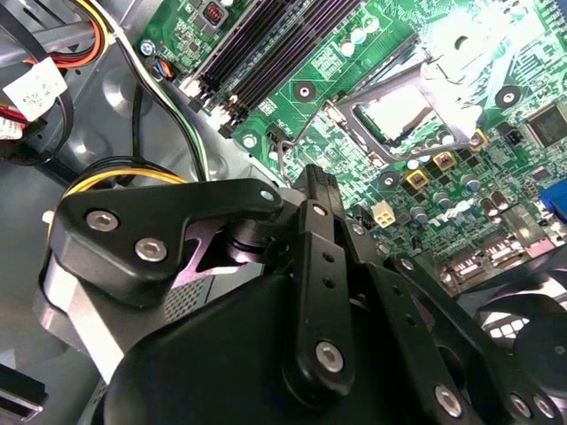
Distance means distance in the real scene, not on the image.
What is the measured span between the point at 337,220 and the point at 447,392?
73 mm

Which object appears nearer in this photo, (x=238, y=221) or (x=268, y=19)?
(x=238, y=221)

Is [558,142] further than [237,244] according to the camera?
Yes

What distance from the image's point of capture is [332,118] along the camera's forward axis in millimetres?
196

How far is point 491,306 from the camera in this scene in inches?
7.25

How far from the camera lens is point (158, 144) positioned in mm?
228

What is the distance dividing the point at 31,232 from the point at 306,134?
0.174m

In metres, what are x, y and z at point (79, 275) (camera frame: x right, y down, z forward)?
(-0.042, 0.014, 0.073)

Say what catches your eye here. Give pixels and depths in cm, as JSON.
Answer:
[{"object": "cpu", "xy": [393, 112], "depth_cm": 18.6}, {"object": "green motherboard", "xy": [354, 40], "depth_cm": 17.3}, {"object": "metal-framed socket", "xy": [354, 108], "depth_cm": 18.9}]

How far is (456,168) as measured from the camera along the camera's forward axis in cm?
20.7

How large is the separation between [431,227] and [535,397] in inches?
6.18

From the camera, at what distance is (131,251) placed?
73 millimetres

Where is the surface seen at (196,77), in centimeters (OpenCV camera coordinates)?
(-4.3, -6.6, 17.3)

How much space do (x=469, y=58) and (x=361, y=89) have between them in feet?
0.177

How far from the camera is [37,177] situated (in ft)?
0.744

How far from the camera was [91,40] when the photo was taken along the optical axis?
0.540ft

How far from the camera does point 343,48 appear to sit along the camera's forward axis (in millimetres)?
175

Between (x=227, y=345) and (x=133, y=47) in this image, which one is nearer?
(x=227, y=345)
